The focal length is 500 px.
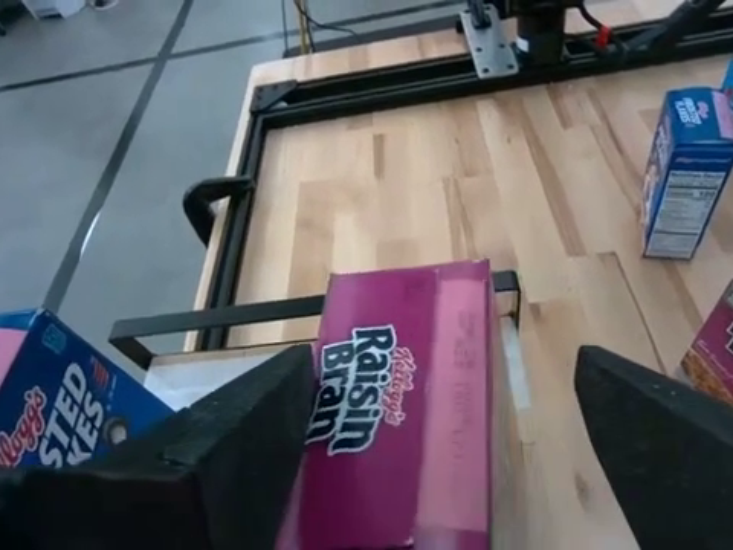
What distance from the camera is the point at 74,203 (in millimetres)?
2168

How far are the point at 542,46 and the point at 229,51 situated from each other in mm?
2573

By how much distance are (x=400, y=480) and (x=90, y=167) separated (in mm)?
2598

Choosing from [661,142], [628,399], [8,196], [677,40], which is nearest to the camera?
[628,399]

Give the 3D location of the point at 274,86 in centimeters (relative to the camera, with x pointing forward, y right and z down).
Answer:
(69.0, -12.5, -25.8)

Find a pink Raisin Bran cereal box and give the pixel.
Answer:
(397, 399)

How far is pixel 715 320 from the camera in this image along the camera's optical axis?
0.286 metres

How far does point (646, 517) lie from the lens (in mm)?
77

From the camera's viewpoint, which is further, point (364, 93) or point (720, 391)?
point (364, 93)

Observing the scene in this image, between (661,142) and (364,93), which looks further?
(364,93)

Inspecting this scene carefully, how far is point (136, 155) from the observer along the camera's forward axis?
2.302 meters

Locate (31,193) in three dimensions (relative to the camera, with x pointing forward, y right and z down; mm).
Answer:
(2278, -1474, -360)

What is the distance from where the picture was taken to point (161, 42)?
3.013 m

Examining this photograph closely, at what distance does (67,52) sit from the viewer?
3.159 metres

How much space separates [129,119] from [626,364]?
9.231 ft

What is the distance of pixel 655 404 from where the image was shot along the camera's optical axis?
0.073 meters

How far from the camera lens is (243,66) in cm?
263.4

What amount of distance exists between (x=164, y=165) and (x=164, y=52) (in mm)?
1089
